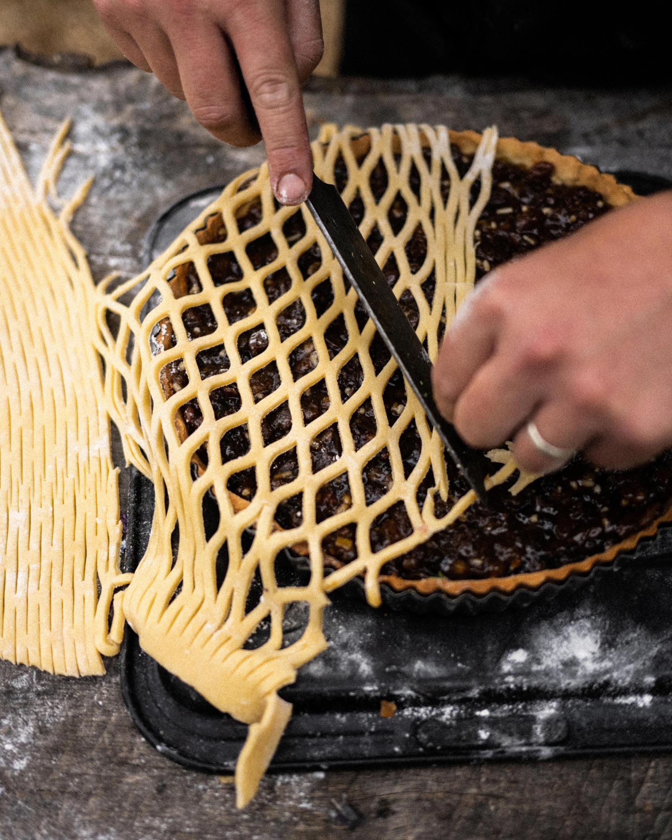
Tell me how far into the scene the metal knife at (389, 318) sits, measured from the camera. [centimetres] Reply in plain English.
47.9 centimeters from the camera.
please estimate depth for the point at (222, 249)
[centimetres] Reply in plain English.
Approximately 52.5 centimeters.
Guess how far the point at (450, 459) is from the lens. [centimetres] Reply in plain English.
I'd estimate 46.7 centimeters.
